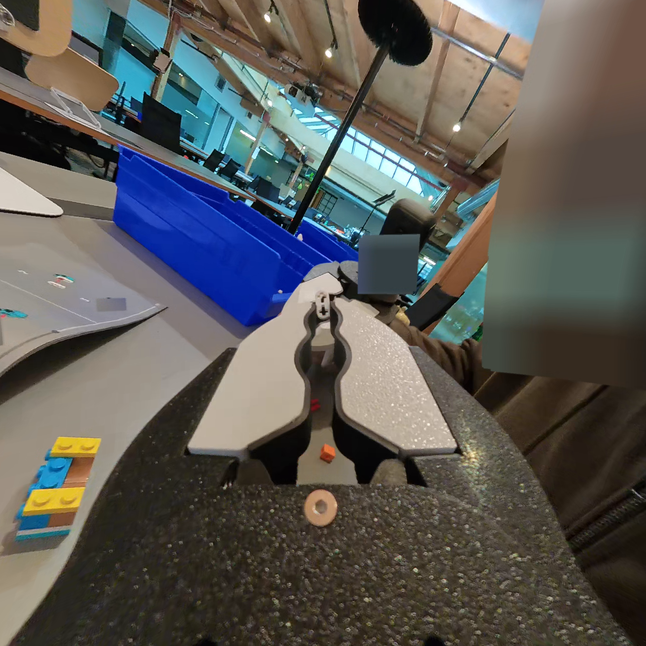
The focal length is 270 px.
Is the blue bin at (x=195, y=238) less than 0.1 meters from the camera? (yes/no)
No
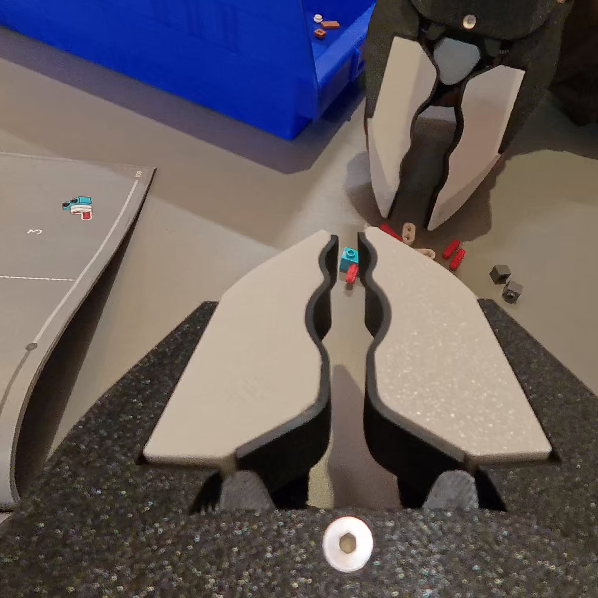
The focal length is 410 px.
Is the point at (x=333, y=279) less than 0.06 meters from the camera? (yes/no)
No
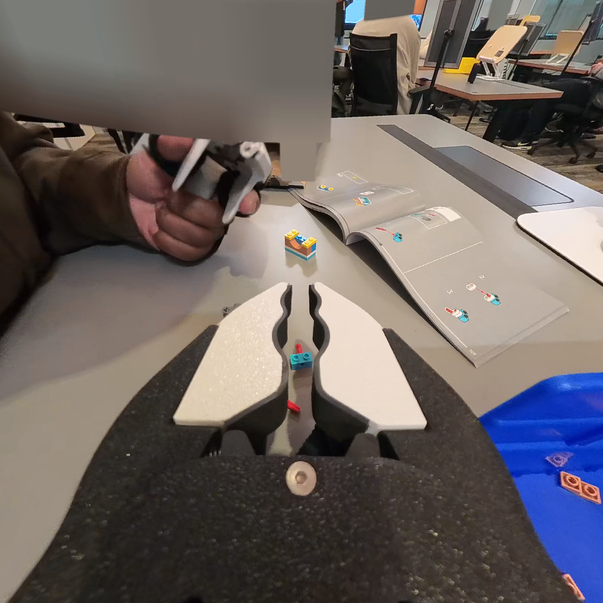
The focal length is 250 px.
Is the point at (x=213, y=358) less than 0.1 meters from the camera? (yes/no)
Yes
